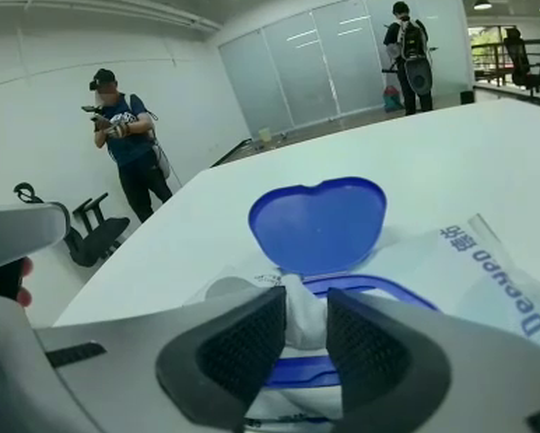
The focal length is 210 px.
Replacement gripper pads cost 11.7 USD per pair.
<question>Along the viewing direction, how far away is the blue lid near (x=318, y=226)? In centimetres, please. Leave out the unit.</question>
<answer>16.0</answer>
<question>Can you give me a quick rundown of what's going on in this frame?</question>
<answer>A gripper is pinching something white over a blue case on a white table, with a printed clear plastic bag next to it. Two people wearing backpacks stand further back in a bright room, along with an office chair and frosted glass panels.</answer>
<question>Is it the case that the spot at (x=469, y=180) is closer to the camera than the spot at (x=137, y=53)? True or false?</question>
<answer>true</answer>
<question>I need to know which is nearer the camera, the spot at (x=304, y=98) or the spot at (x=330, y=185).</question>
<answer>spot at (x=330, y=185)</answer>
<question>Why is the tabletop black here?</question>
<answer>It isn't black, the tabletop is white.</answer>
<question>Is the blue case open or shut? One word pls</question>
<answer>Open</answer>
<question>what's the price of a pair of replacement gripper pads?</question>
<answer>A pair of replacement gripper pads costs 11.7 USD.</answer>
